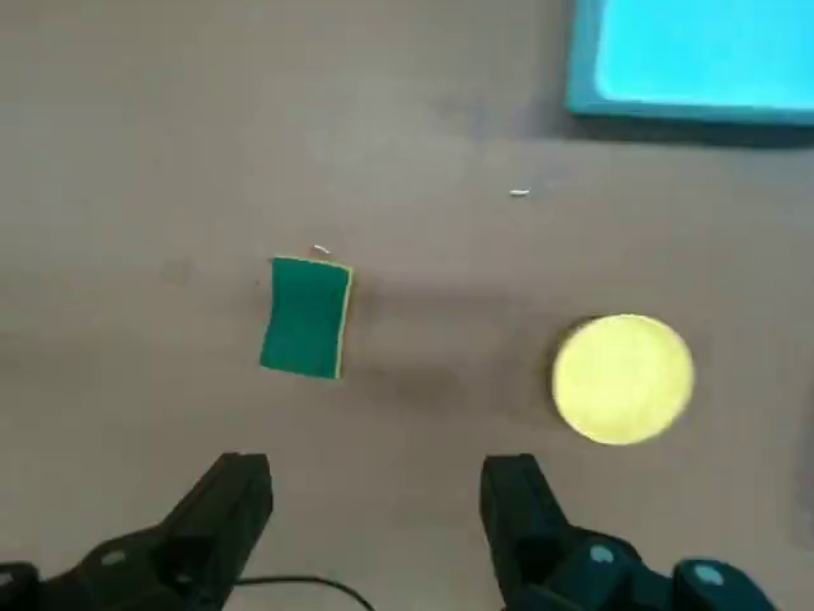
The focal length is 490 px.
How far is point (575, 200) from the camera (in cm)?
43.9
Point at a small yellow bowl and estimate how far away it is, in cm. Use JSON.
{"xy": [623, 381], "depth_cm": 45.5}
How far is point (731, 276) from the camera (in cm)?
45.2
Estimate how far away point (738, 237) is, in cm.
44.4
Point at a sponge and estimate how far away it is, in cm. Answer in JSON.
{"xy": [309, 289], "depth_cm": 44.4}
